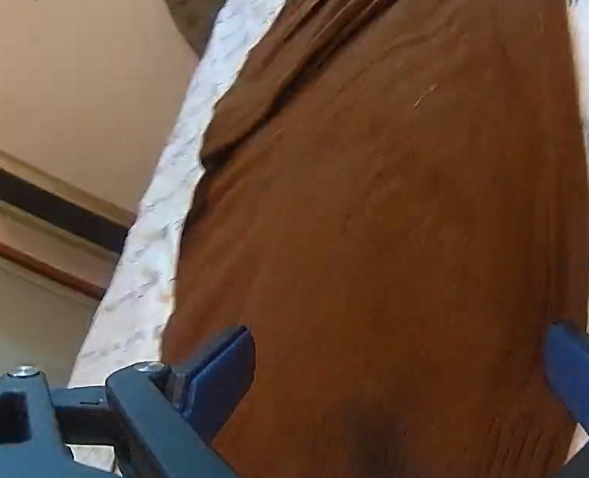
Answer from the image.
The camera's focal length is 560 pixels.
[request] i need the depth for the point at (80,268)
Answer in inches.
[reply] Close to 57.9 in.
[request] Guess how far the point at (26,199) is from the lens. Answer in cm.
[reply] Around 117.4 cm.
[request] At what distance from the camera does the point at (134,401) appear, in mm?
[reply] I'd say 85 mm.
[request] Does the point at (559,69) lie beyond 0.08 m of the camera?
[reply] Yes.
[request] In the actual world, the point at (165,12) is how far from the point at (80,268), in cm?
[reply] About 69.6 cm.
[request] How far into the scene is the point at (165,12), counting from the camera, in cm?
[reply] That's 124.4 cm.
